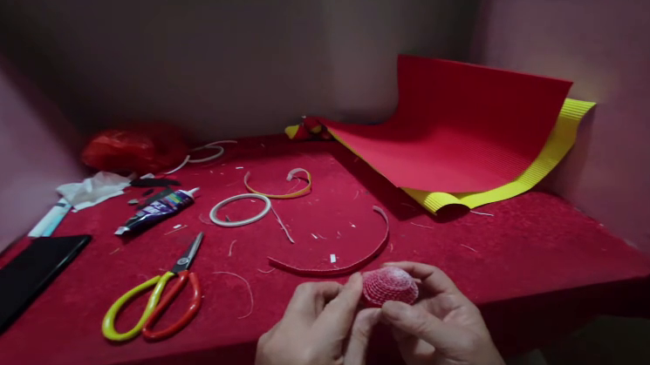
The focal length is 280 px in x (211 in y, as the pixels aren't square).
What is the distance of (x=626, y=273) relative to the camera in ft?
0.793

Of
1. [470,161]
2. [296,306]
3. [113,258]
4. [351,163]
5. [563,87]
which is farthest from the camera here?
[351,163]

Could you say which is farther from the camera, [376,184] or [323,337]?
[376,184]

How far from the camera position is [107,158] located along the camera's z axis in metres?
0.517

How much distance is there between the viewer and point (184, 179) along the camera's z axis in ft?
1.730

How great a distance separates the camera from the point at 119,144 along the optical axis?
1.691ft

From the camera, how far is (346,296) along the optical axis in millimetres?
179

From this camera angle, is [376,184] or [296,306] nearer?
[296,306]

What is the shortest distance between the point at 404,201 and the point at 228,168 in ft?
1.134

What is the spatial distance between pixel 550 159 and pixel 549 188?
0.054m

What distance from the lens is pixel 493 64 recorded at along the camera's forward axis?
0.464 m

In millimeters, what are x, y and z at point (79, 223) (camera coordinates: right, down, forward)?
(-370, 85, 450)

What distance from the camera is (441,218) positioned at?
34.8 cm

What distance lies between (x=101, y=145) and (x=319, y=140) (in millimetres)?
375

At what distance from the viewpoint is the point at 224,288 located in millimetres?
295

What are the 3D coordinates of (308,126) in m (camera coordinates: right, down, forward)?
(-0.034, -0.165, 0.653)

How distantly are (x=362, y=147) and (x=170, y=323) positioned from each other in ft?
1.501

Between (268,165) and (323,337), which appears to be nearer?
(323,337)

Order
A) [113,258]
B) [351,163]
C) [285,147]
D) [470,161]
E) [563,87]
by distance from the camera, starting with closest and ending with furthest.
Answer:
[563,87]
[113,258]
[470,161]
[351,163]
[285,147]

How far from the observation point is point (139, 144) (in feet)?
1.777

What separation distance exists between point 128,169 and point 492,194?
2.073 feet

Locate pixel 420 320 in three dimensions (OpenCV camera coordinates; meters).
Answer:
(0.062, 0.119, 0.162)

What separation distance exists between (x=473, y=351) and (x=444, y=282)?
63 millimetres
